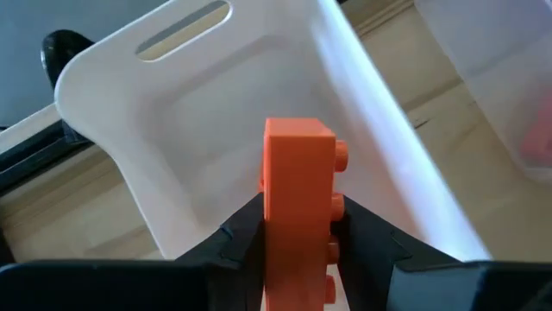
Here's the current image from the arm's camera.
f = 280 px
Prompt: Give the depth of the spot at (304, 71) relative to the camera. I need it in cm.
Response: It's roughly 20 centimeters from the lens.

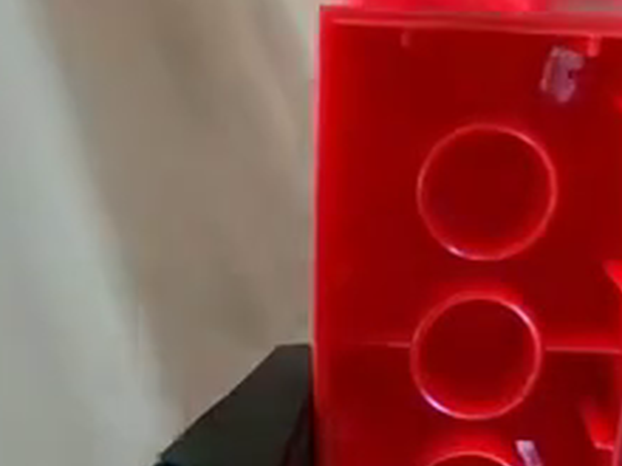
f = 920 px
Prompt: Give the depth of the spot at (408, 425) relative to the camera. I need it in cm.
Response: It's roughly 9 centimeters from the lens.

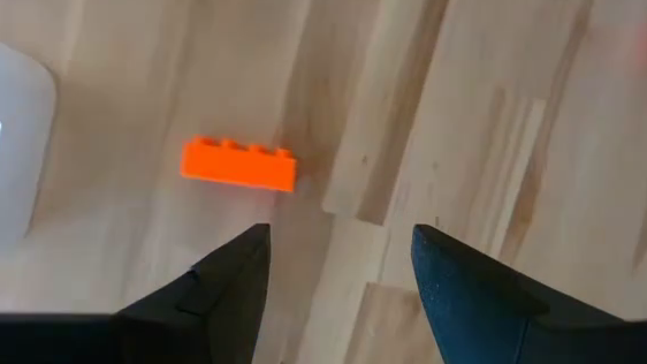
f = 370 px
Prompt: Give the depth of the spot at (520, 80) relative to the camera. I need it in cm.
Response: It's roughly 26 centimeters from the lens.

